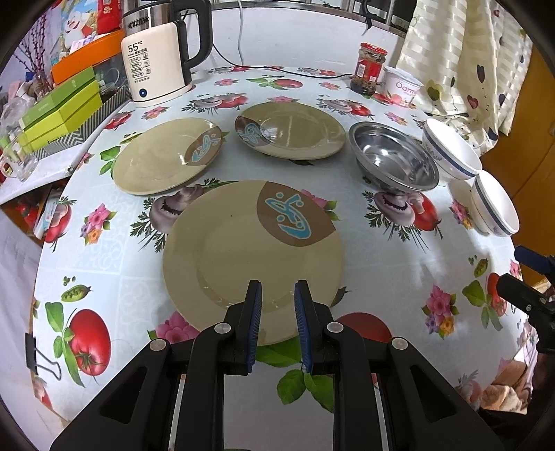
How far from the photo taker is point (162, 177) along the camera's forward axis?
0.702ft

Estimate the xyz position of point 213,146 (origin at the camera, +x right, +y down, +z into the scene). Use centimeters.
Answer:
(-7.4, -10.2, 22.8)

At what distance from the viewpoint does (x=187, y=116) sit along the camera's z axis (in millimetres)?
298

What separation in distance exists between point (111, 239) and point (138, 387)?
7.40 inches

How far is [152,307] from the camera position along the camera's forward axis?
15.1 cm

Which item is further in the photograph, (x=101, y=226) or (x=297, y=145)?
(x=297, y=145)

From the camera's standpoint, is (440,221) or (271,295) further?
(440,221)

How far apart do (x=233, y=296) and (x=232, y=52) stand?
2.376ft

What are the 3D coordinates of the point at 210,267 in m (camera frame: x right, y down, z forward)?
(-0.055, 0.029, 0.170)

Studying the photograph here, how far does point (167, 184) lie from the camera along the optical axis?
0.200 m

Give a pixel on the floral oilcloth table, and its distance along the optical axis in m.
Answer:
[399,271], 0.181 m

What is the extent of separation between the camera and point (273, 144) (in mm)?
244

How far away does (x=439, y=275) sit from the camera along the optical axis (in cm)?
18.0

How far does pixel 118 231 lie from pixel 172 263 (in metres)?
0.091

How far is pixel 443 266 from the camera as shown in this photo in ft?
0.609

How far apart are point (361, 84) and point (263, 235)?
462mm

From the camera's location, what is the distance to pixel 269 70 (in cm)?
45.4

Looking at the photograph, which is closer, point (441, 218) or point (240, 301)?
point (240, 301)
